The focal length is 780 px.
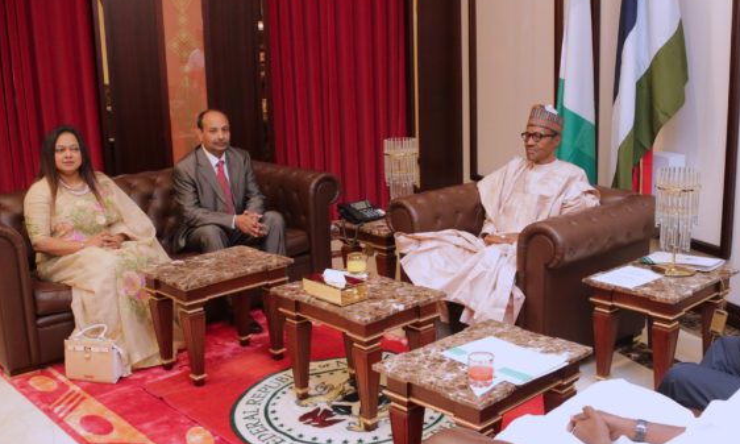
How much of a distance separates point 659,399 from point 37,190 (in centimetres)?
337

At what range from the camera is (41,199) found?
4.26 meters

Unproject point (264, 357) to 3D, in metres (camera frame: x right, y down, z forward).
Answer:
(-0.56, 0.72, 4.17)

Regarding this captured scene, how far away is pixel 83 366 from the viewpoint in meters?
3.90

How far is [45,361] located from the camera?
13.4 ft

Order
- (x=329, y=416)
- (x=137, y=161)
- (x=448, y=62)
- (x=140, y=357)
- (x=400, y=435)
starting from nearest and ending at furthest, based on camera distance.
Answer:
(x=400, y=435) < (x=329, y=416) < (x=140, y=357) < (x=137, y=161) < (x=448, y=62)

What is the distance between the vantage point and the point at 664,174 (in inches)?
141

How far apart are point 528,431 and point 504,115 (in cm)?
434

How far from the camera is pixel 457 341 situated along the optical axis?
285 cm

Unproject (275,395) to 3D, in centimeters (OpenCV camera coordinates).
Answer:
(-44, 81, 369)

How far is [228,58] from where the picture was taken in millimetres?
5952

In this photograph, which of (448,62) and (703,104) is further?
(448,62)

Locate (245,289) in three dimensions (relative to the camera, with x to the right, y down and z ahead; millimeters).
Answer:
(-625, 339, 3990)

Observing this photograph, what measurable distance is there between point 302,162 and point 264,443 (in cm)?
369

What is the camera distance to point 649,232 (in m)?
4.15

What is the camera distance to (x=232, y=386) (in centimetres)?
381

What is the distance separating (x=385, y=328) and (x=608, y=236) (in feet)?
4.44

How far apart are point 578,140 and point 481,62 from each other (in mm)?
1682

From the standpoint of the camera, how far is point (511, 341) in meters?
2.82

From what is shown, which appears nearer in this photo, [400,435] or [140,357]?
[400,435]

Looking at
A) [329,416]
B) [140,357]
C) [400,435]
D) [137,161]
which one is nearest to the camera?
[400,435]

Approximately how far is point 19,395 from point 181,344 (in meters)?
0.81

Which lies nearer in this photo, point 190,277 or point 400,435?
point 400,435
